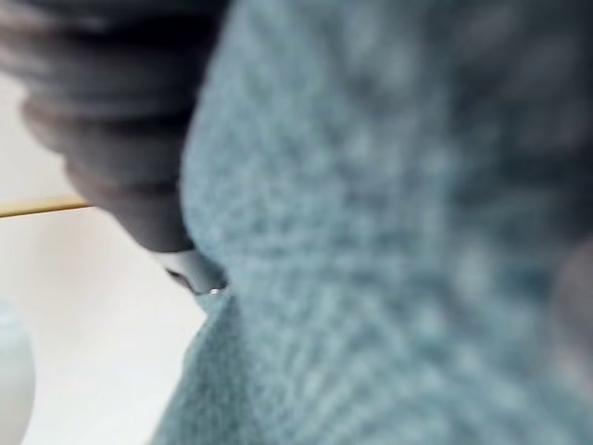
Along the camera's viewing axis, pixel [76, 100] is 6.3 cm out.
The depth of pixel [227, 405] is 6.5 cm.
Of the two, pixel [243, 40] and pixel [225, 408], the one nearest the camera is pixel [243, 40].
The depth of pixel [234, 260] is 6.1 cm.
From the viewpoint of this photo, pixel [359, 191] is 3.4 cm away.
